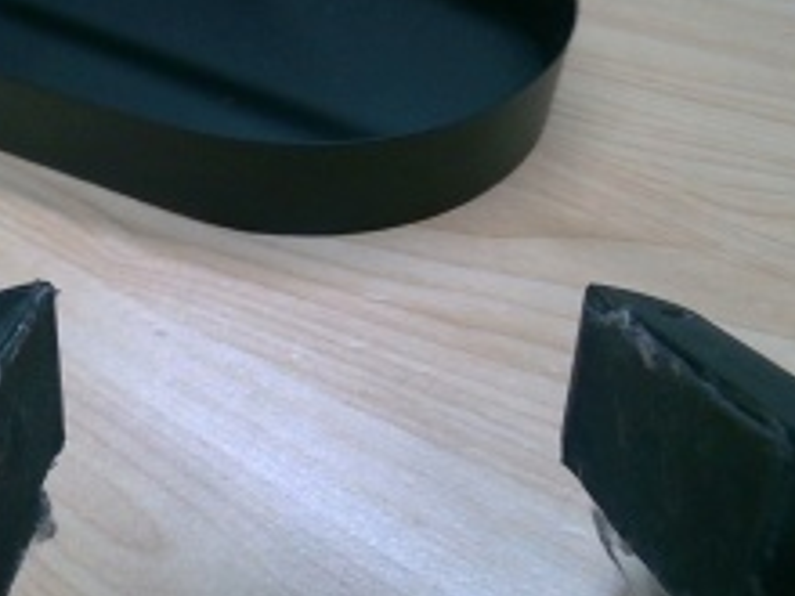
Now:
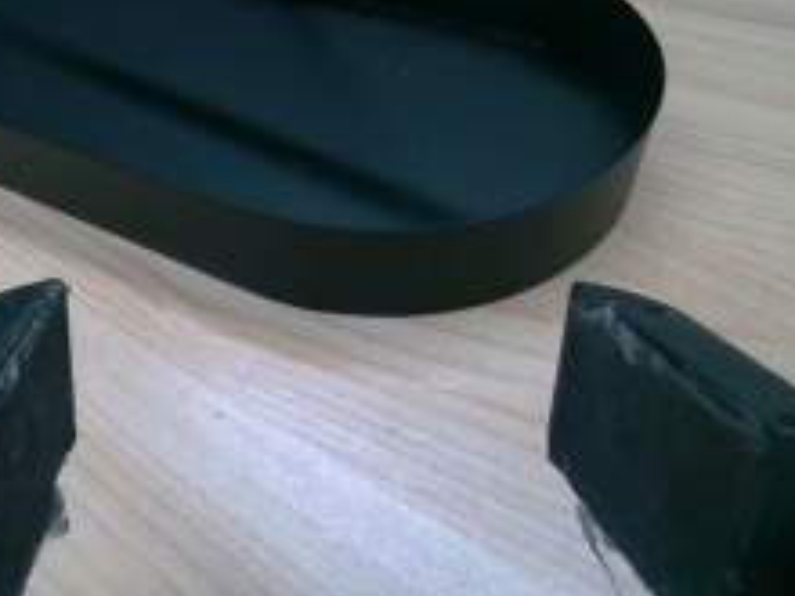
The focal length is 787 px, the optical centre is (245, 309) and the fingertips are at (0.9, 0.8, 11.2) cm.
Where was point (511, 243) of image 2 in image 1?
[437, 162]
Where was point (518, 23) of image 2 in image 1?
out of view
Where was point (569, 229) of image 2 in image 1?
[490, 146]
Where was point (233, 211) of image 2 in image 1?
[168, 132]
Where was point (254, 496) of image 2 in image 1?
[199, 406]
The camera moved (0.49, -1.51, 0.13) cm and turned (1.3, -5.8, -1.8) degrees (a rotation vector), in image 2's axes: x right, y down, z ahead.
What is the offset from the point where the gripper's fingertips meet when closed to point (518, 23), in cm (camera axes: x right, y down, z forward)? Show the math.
Match in image 1: out of view, so can't triangulate
Depth by eye ≈ 27.3 cm
Right of the camera = (x − centre x) × depth / focal length = (518 − 245) × 27.3 / 787 = 9.5 cm
Down from the camera = (y − centre y) × depth / focal length = (23 − 309) × 27.3 / 787 = -9.9 cm
From the fingertips = (right, down, depth) − fingertips = (9.5, -9.9, 27.3) − (0.9, 0.8, 11.2) = (8.6, -10.7, 16.1) cm
Between the fingers? no
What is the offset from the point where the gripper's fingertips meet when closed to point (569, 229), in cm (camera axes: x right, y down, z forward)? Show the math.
Match in image 1: (490, 146)
Lens distortion: small
Corrected for the turn = (490, 146) rotated by (-1.3, 5.8, 1.8) degrees = (584, 168)
Parallax in y = 168 − 229 = -61 px
Pixels from centre = 168 − 309 = -141 px
Depth = (focal length × move down − pixels from centre × move ahead) / parallax = (787 × (-1.51) − (-141) × 0.13) / (-61) = (-1188.37 − (-18.33)) / (-61) = -1170.04 / (-61) = 19.2 cm
Right of the camera = (x − centre x) × depth / focal length = (569 − 245) × 19.2 / 787 = 7.9 cm
Down from the camera = (y − centre y) × depth / focal length = (229 − 309) × 19.2 / 787 = -2.0 cm
From the fingertips = (right, down, depth) − fingertips = (7.9, -2.0, 19.2) − (0.9, 0.8, 11.2) = (7.0, -2.8, 8.0) cm
Between the fingers? no
